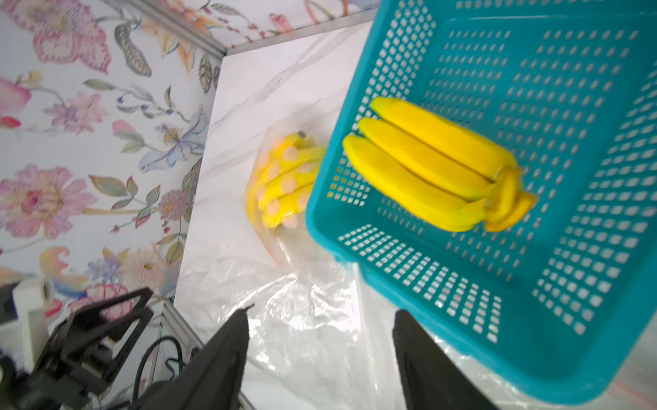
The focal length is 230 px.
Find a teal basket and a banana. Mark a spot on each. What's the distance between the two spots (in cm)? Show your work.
Teal basket: at (539, 296), depth ≈ 22.0 cm
Banana: at (429, 202), depth ≈ 23.7 cm
Offset in the image plane ≈ 12.8 cm
Depth offset = 23.7 − 22.0 = 1.7 cm
Distance = √(offset in the image plane² + depth offset²) = √(12.8² + 1.7²) = 12.9 cm
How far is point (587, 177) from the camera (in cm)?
22.1
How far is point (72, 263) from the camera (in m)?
0.56
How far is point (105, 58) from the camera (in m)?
0.54
